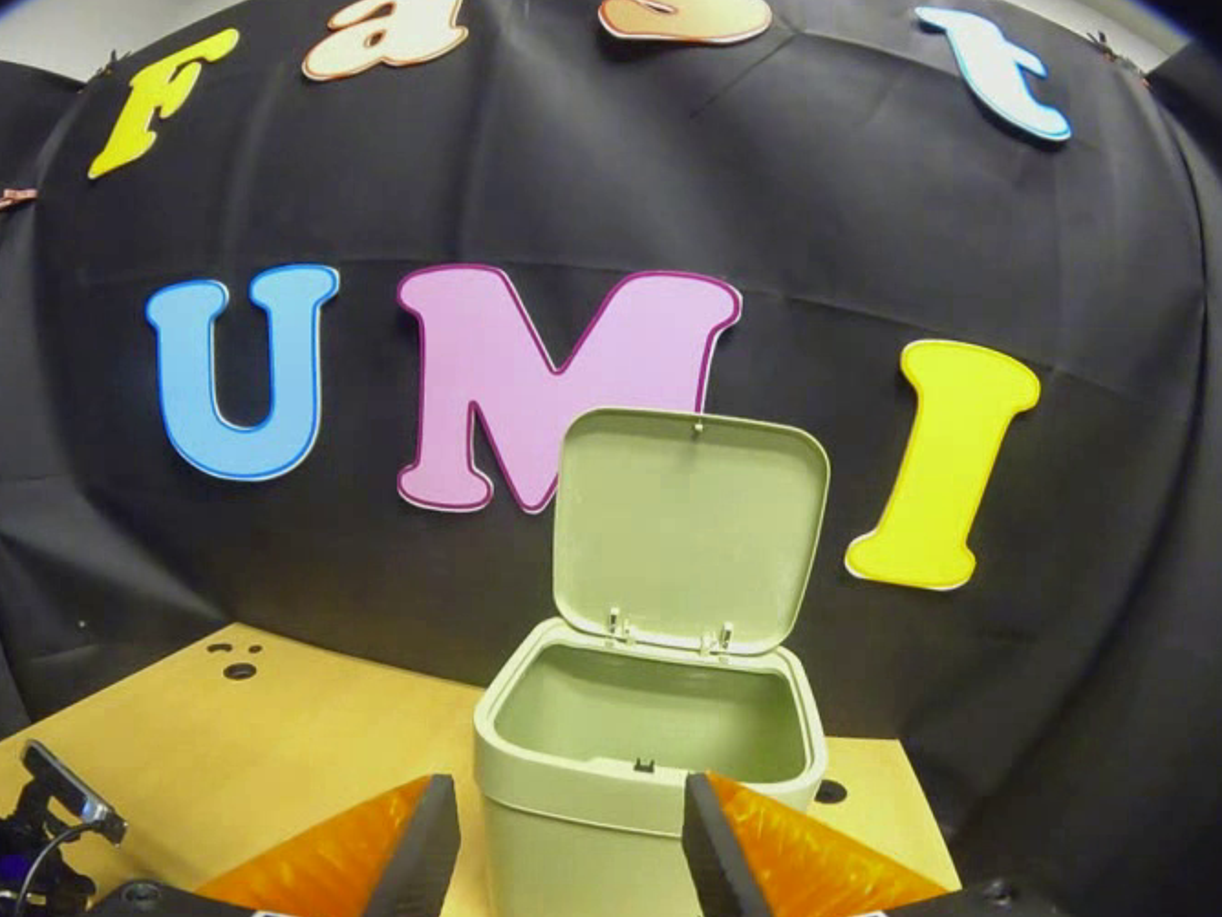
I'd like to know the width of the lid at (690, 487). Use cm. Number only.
19

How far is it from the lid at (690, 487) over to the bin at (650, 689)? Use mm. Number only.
197

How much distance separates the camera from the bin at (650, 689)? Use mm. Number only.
475

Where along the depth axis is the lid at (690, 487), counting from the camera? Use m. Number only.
0.40

